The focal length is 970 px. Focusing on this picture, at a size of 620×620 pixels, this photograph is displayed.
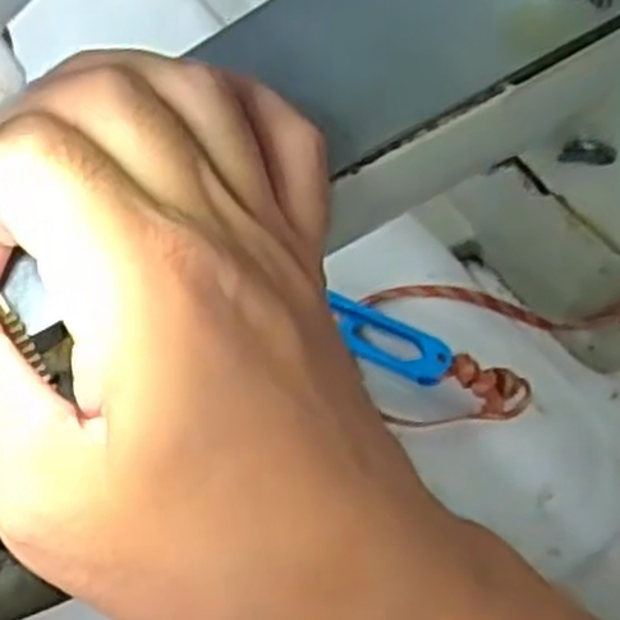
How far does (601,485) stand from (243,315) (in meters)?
0.224

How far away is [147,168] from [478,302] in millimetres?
211

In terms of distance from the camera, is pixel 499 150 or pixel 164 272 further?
pixel 499 150

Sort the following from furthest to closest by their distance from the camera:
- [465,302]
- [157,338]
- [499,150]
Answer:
[465,302] > [499,150] > [157,338]

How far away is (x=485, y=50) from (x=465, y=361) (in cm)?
12.6

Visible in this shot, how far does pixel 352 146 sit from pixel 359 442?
0.090 meters

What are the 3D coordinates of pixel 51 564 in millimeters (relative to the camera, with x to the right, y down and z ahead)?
(-47, 47, 170)

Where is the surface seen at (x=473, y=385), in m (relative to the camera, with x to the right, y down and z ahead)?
(0.058, 0.028, 0.356)

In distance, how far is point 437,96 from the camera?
258mm

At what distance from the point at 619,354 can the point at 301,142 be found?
0.227 m

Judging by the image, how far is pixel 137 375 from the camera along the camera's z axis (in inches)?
6.41

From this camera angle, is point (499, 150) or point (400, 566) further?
point (499, 150)

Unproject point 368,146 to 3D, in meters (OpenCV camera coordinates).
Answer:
(0.014, -0.040, 0.248)

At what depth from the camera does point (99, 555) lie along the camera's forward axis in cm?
16.7

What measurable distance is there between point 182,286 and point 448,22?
138 millimetres

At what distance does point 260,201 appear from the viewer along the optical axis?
20.9cm

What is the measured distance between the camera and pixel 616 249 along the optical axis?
35.4 cm

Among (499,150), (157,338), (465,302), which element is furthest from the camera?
(465,302)

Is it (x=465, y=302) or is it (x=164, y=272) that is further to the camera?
(x=465, y=302)

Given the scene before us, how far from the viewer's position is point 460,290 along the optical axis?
380 mm

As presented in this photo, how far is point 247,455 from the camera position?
0.541 ft

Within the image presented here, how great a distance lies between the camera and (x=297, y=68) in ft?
0.838

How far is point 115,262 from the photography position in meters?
0.167
